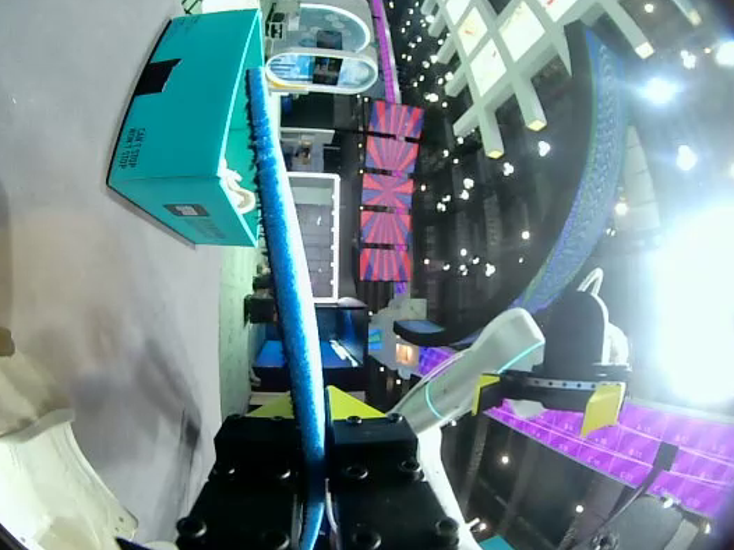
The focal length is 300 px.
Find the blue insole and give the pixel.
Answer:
(281, 256)

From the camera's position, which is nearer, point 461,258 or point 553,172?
point 553,172

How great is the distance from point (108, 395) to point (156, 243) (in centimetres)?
24.4

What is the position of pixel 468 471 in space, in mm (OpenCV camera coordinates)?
(2211, 3953, 4837)

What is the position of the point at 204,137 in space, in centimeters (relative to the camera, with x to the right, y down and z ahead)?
(-16.3, -14.4, 24.7)

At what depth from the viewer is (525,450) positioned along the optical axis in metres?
3.842

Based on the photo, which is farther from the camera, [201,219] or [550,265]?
[550,265]

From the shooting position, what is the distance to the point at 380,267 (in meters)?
7.075

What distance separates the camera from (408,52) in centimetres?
644.3

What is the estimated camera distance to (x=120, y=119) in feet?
0.703

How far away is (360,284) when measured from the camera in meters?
7.089

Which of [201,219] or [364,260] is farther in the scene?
[364,260]

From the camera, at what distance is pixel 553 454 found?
10.862ft

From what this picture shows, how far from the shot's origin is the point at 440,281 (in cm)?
679.9

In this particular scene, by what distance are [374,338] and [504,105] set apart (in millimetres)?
5982

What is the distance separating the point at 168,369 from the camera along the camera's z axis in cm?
40.3

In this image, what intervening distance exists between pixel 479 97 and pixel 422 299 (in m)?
4.787

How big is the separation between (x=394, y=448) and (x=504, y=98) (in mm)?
6128
